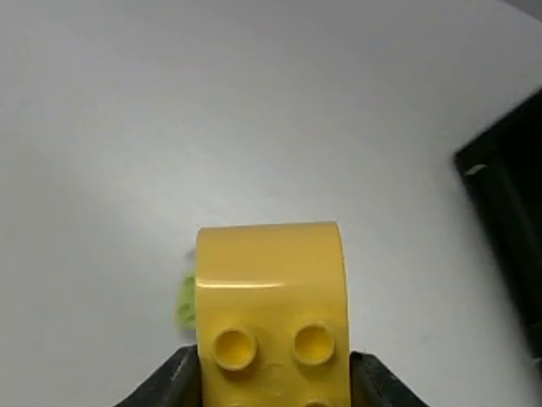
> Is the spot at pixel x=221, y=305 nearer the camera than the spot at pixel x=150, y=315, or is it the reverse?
That's the spot at pixel x=221, y=305.
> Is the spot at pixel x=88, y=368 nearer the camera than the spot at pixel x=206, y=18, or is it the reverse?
That's the spot at pixel x=88, y=368.
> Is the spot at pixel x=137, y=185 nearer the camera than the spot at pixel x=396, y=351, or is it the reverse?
That's the spot at pixel x=396, y=351.
